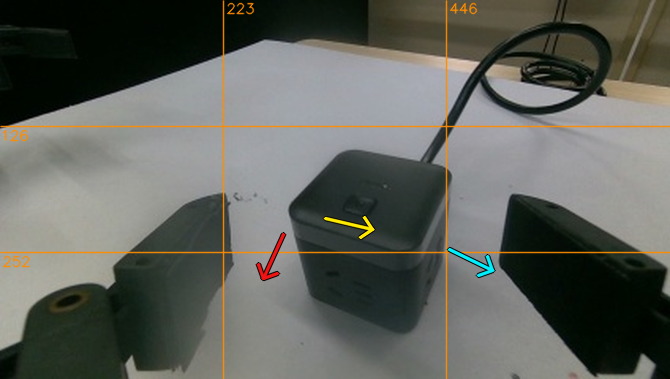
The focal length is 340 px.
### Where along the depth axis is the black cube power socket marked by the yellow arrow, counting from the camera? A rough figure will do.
About 13 centimeters.

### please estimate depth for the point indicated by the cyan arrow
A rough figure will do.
About 18 centimeters.

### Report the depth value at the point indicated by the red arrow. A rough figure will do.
About 19 centimeters.

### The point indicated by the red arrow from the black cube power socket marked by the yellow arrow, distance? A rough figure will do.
About 9 centimeters.

